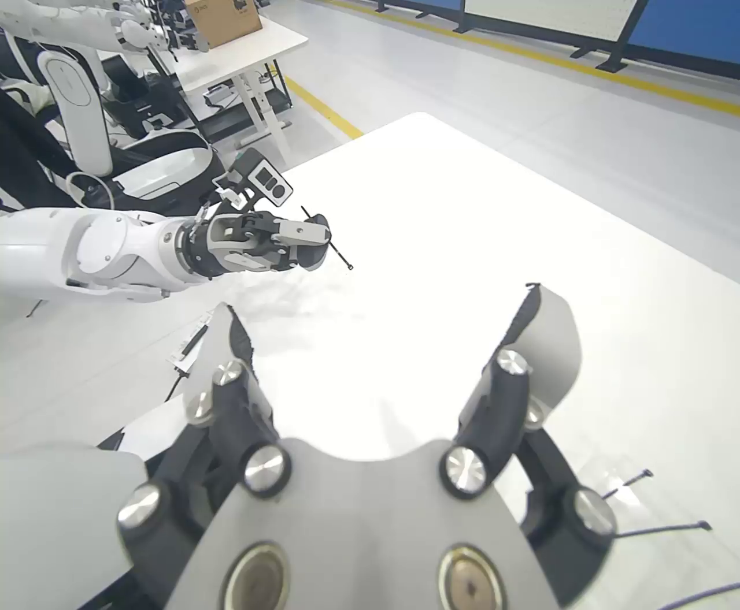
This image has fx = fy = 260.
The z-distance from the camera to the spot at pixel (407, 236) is 43.6 cm.
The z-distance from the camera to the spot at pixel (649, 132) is 128.1 cm.
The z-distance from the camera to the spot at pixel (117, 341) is 117.8 cm.
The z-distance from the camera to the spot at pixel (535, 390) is 8.0 cm.
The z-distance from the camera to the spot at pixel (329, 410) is 31.7 cm.
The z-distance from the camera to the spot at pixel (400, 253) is 42.2 cm.
